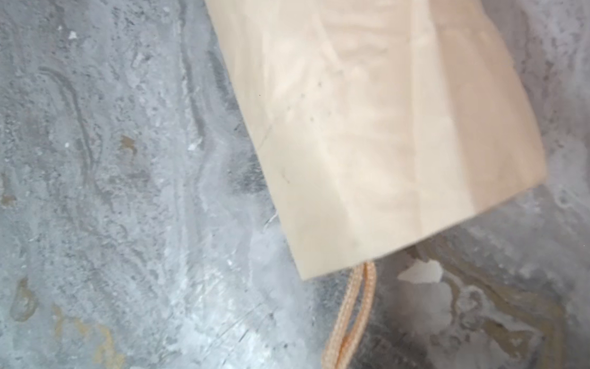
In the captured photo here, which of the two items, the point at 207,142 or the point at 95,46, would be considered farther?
the point at 95,46

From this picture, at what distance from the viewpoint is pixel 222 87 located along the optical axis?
0.435ft

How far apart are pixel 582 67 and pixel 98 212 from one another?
17.0 centimetres

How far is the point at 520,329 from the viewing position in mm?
94

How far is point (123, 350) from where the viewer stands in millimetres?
139

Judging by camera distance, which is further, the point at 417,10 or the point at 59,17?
the point at 59,17

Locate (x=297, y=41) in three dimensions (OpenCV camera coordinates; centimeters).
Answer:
(0.1, -3.0, 8.2)

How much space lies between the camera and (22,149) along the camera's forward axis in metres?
0.16

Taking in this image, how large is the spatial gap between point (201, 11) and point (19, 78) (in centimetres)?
8.8

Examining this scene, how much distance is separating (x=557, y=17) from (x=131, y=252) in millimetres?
159

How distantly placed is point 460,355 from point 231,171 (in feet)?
0.30

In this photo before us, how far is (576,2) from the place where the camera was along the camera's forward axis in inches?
3.72

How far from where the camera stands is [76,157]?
0.501 ft

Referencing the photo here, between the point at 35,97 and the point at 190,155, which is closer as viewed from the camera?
the point at 190,155

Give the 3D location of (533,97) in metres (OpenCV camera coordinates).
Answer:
(0.070, -0.024, 0.097)

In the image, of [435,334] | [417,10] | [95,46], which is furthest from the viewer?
[95,46]

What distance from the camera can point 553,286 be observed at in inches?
3.60

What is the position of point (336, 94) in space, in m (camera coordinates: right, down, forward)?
(0.009, -0.018, 0.076)

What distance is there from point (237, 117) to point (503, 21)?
0.296 feet

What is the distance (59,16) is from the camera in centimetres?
16.1

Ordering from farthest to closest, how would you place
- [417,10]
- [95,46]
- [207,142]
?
[95,46] → [207,142] → [417,10]

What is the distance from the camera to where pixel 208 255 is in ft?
0.42
